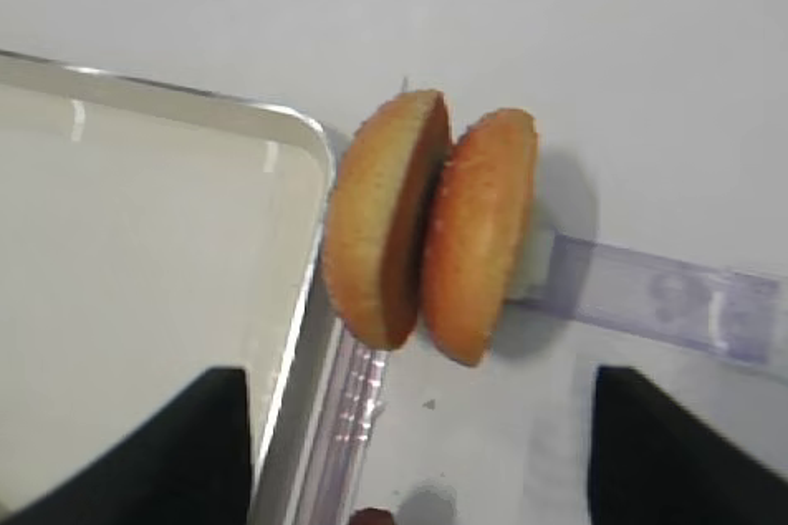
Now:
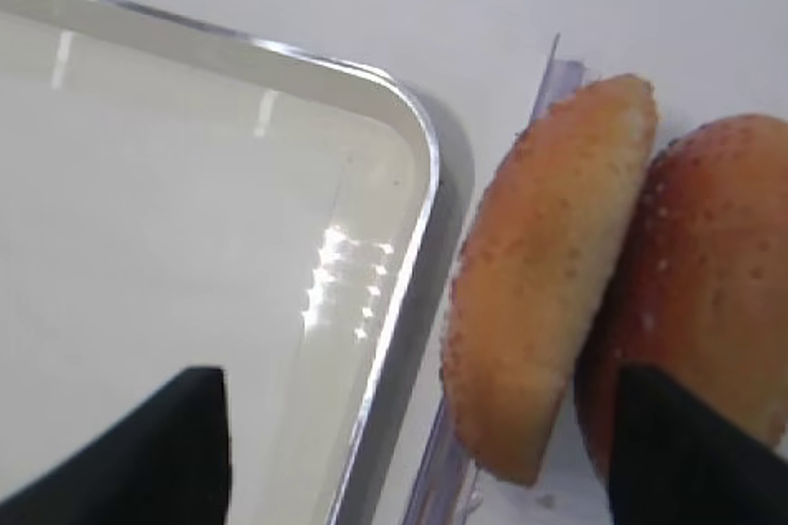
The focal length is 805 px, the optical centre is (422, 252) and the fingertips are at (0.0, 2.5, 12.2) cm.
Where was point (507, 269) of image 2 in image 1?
[346, 190]
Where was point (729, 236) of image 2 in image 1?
[476, 167]
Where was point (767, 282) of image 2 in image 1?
[493, 188]
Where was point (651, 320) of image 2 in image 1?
[439, 223]
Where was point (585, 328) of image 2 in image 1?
[387, 217]
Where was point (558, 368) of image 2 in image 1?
[376, 242]
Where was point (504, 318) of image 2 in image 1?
[344, 217]
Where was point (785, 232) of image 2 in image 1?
[504, 161]
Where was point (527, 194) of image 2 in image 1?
[357, 149]
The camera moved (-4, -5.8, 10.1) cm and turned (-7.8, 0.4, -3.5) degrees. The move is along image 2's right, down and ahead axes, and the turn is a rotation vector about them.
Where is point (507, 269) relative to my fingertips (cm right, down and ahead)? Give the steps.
Same point in image 1: (346, 190)
Lens distortion: small
Without the rotation = (346, 190) rotated by (7.8, -0.4, 3.5) degrees = (346, 73)
Parallax in y = 73 - 269 = -196 px
Pixels from centre = 73 - 252 = -179 px
Depth = (focal length × move down - pixels from centre × move ahead) / parallax = (805 × (-5.8) - (-179) × 10.1) / (-196) = (-4669 - (-1807.9)) / (-196) = -2861.1 / (-196) = 14.6 cm
Right of the camera = (x - centre x) × depth / focal length = (507 - 422) × 14.6 / 805 = 1.5 cm
Down from the camera = (y - centre y) × depth / focal length = (269 - 252) × 14.6 / 805 = 0.3 cm
From the fingertips = (right, down, depth) - fingertips = (1.5, 0.3, 14.6) - (0.0, 2.5, 12.2) = (1.5, -2.2, 2.4) cm
Would closing now pinch that exact spot? no
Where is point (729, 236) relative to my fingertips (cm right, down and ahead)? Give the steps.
Same point in image 1: (476, 167)
Lens distortion: small
Without the rotation = (476, 167) rotated by (7.8, -0.4, 3.5) degrees = (480, 57)
Parallax in x = 480 - 729 = -249 px
Pixels from centre = 480 - 422 = 58 px
Depth = (focal length × move right - pixels from centre × move ahead) / parallax = (805 × (-4) - 58 × 10.1) / (-249) = (-3220 - 585.8) / (-249) = -3805.8 / (-249) = 15.3 cm
Right of the camera = (x - centre x) × depth / focal length = (729 - 422) × 15.3 / 805 = 5.8 cm
Down from the camera = (y - centre y) × depth / focal length = (236 - 252) × 15.3 / 805 = -0.3 cm
From the fingertips = (right, down, depth) - fingertips = (5.8, -0.3, 15.3) - (0.0, 2.5, 12.2) = (5.8, -2.8, 3.1) cm
Would closing now pinch that exact spot? no
